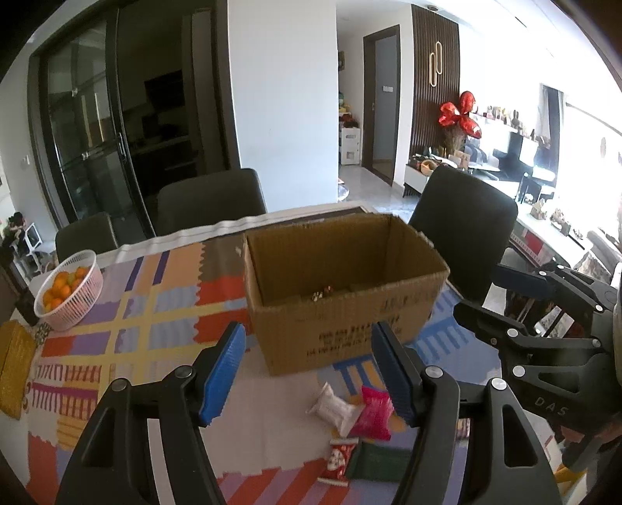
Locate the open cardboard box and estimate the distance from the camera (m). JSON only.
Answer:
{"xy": [346, 295], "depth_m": 0.225}

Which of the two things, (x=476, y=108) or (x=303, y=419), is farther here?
(x=476, y=108)

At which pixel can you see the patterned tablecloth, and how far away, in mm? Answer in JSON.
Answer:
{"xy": [156, 311], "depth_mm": 401}

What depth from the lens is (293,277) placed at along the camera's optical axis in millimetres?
385

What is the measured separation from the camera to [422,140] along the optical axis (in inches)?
84.05

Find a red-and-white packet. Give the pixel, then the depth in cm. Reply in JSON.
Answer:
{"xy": [340, 458], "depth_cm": 20.3}

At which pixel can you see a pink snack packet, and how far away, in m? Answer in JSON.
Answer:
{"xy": [375, 416], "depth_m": 0.234}

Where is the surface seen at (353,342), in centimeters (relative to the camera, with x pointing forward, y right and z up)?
(28.8, 5.7, -9.9)

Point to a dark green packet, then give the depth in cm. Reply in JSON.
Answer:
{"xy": [379, 462], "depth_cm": 19.8}

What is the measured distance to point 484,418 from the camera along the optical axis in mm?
50

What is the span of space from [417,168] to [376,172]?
3.644ft

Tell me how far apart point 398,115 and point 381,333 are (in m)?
2.85

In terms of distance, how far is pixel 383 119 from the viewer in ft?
9.51

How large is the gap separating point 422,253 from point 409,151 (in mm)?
2444

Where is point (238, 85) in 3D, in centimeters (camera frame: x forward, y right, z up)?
(96.2, -36.5, 94.1)

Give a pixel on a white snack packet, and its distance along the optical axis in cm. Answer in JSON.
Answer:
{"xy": [331, 406], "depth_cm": 25.0}

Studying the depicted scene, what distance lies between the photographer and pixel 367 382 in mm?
297

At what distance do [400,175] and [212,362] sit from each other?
2.86 metres

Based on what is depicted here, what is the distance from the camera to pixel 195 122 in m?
1.22

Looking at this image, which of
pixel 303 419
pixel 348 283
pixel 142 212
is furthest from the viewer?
pixel 142 212

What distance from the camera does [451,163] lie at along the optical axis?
2.03 m

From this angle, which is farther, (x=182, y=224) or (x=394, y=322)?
(x=182, y=224)

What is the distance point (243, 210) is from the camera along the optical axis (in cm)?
75.3
